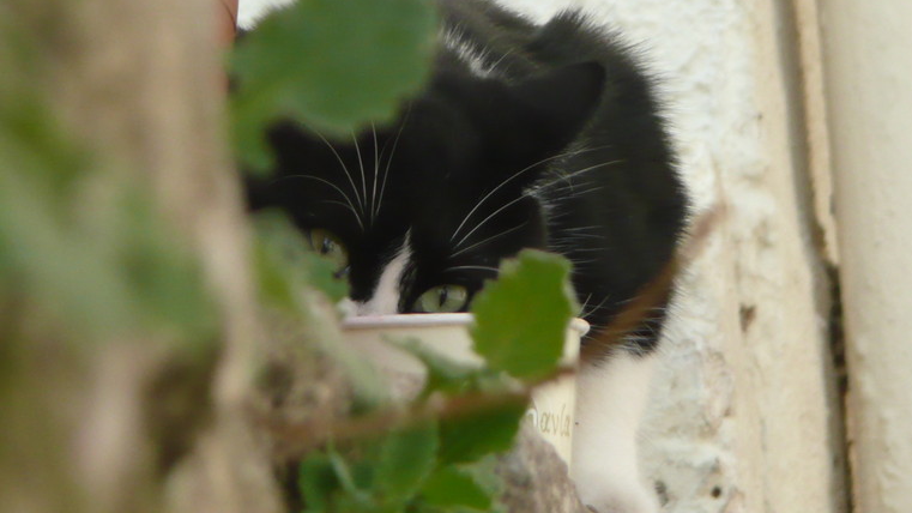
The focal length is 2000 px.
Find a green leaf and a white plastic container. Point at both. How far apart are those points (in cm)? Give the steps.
Green leaf: at (333, 59), depth ~ 48.6 cm
White plastic container: at (461, 350), depth ~ 77.9 cm
Gap in the image plane ~ 10.6 cm
Depth gap = 77.9 - 48.6 = 29.3 cm
Total distance = sqrt(gap in the image plane**2 + depth gap**2) = sqrt(10.6**2 + 29.3**2) = 31.2 cm
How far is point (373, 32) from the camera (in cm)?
48.7
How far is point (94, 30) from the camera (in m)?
0.44
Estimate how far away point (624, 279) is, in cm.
112.5
